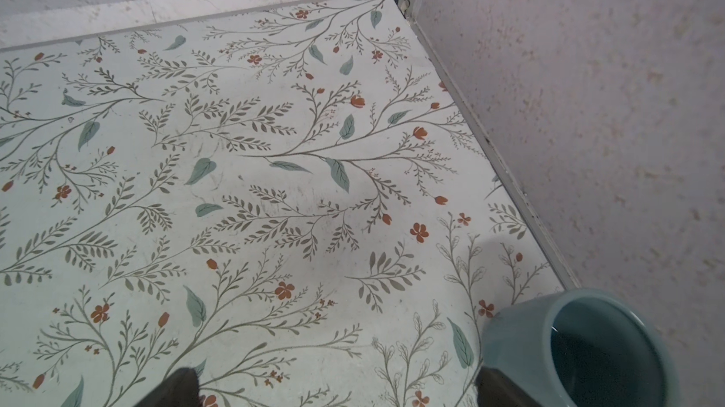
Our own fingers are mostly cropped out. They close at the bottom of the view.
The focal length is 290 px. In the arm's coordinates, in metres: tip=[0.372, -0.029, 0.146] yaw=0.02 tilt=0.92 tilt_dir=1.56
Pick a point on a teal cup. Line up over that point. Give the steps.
Teal cup: at (572, 344)
Where the gripper would land: (332, 380)
Gap right in the picture ~ 0.183 m
Gap up in the picture ~ 0.023 m
Picture right, in the arm's axes = (cos(yaw), sin(yaw)) = (cos(0.02), sin(0.02)) = (1.000, 0.020)
Picture up, in the arm's axes = (-sin(yaw), cos(yaw)) = (-0.020, 1.000)
Move = gap right * picture right + gap up * picture up = 0.183 * (1.000, 0.020) + 0.023 * (-0.020, 1.000) = (0.183, 0.027) m
New position = tip + move = (0.372, -0.029) + (0.183, 0.027) = (0.555, -0.002) m
Distance to move = sqrt(0.183**2 + 0.027**2) = 0.185 m
Lined up to begin with (within 0.02 m)? 0.185 >= 0.02, so no
